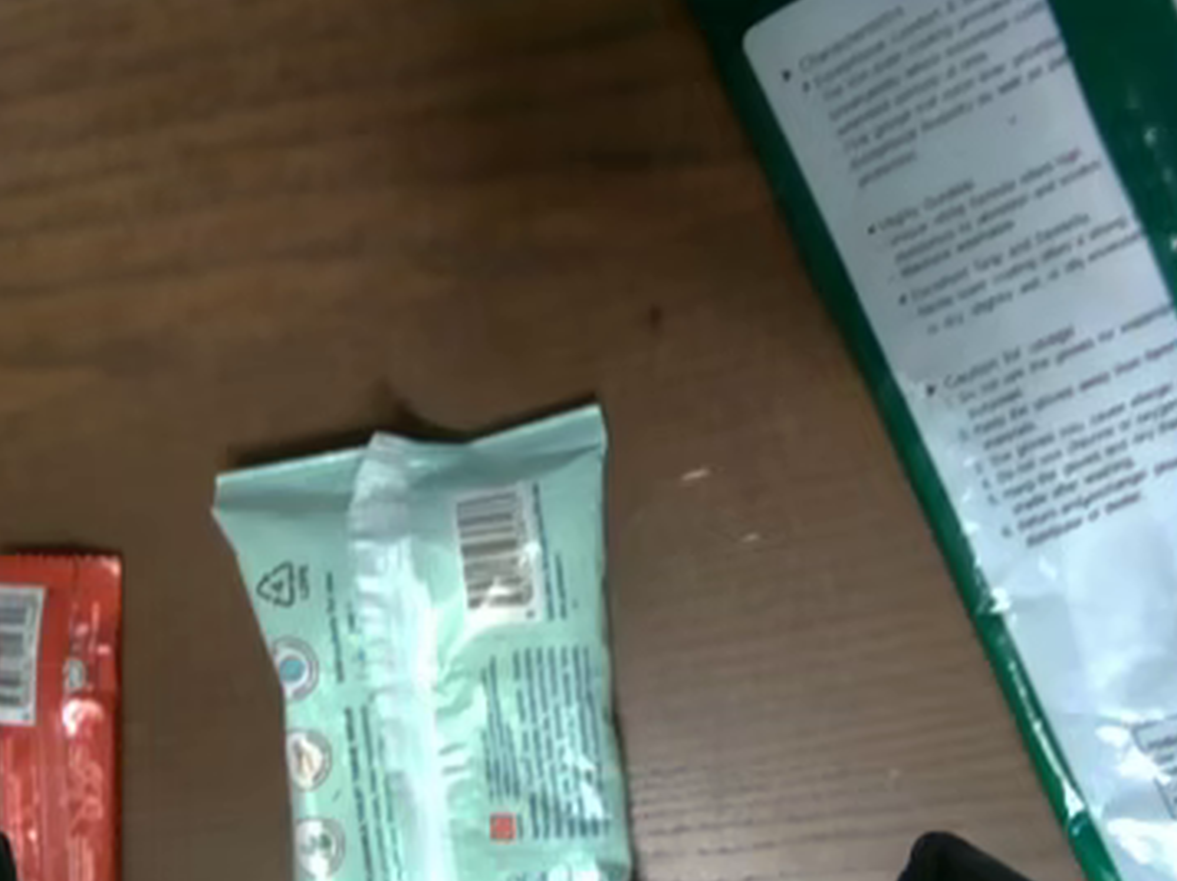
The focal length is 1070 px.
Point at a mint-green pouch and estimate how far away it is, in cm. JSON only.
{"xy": [419, 547], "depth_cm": 21.9}
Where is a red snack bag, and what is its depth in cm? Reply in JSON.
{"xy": [54, 593], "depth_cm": 25.4}
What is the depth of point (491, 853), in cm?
22.4
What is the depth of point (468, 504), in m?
0.221
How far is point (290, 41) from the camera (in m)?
0.241
